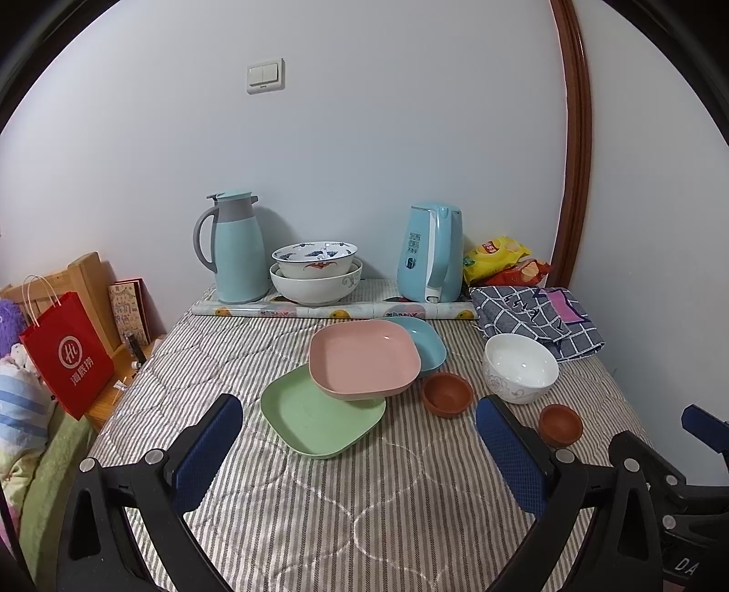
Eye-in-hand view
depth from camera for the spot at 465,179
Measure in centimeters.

58.8

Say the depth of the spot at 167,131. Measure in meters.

0.474

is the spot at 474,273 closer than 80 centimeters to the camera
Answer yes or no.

Yes

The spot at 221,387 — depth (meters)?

0.384

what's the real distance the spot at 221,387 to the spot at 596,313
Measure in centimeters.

86.3

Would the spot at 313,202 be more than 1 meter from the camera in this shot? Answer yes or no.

No

